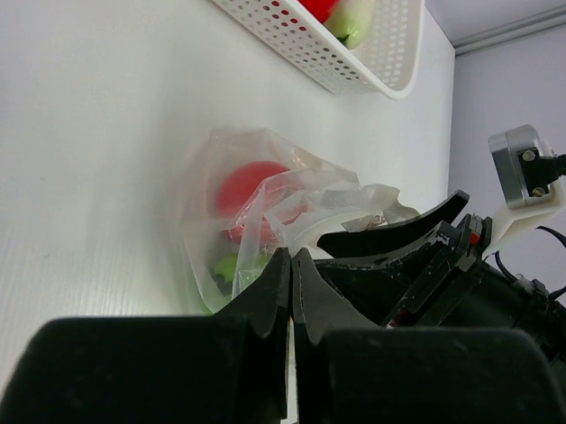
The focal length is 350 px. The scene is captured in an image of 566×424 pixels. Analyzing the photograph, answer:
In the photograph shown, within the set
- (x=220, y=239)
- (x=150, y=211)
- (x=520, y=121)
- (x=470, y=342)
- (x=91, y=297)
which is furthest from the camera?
(x=520, y=121)

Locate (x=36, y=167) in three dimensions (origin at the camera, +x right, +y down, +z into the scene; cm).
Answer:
(-15.9, -2.8, 22.7)

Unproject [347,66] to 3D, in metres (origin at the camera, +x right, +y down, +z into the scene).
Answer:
(0.066, -0.149, 0.358)

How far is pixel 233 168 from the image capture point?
0.339 meters

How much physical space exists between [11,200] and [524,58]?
89.3cm

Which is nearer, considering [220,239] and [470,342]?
[470,342]

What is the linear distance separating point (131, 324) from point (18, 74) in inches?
10.17

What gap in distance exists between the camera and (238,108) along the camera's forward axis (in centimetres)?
34.3

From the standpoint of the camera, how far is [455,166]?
2.549 feet

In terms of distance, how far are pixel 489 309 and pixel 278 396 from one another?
7.39 inches

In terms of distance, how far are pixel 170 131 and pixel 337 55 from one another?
0.176 m

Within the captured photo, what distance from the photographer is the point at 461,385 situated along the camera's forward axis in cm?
3.0

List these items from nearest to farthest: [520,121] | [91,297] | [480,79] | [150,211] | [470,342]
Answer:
[470,342]
[91,297]
[150,211]
[520,121]
[480,79]

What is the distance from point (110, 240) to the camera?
25.9cm

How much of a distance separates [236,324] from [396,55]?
493mm

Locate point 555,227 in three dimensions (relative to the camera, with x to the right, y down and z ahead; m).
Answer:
(0.505, 0.028, 0.635)

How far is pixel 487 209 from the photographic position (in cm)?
71.9

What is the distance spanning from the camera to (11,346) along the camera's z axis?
21.8 cm

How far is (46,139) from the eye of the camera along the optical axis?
231mm

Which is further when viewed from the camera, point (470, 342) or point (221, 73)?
point (221, 73)

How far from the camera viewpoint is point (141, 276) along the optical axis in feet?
0.903

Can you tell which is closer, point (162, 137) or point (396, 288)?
point (396, 288)

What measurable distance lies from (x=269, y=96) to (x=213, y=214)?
14.3cm
